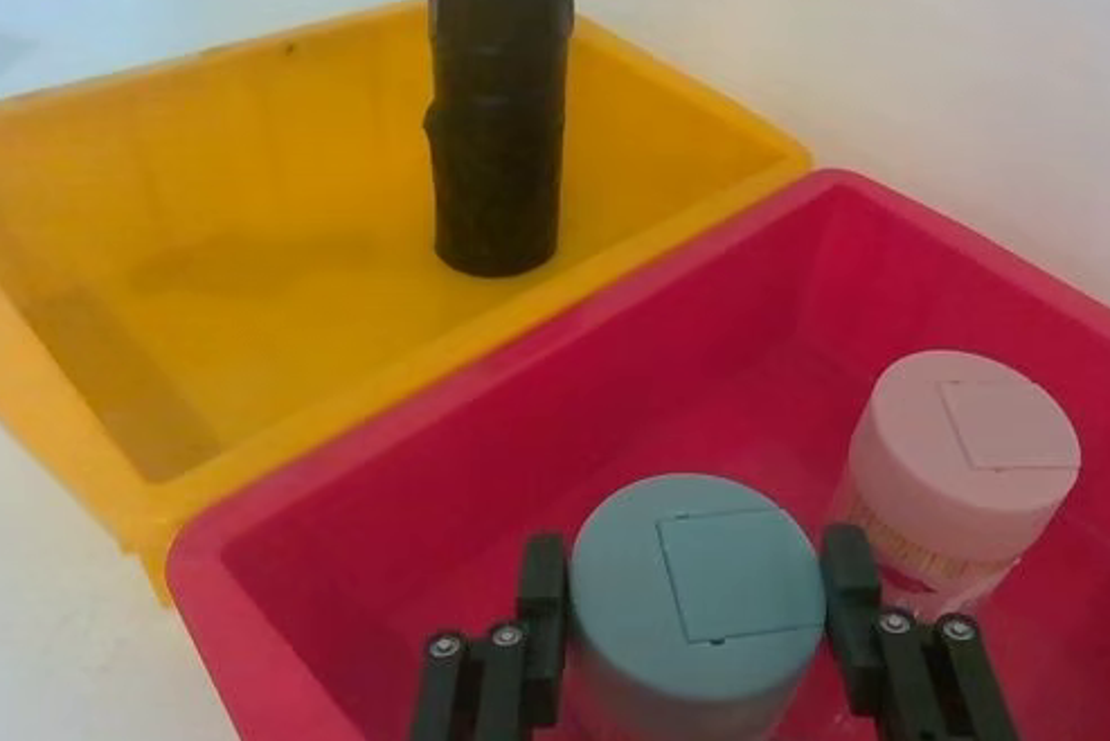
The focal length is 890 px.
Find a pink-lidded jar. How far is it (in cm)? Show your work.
Location: (964, 458)
Edge pixels: (859, 424), (1035, 542)
Span in the image = sqrt((1035 - 859)^2 + (542 - 424)^2) = 212 px
Actual span: about 4.6 cm
Distance from the camera = focal length * actual span / span in the image = 890 * 4.6 / 212 = 19.3 cm
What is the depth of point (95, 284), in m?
0.306
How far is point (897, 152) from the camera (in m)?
0.345
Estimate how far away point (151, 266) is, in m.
0.315
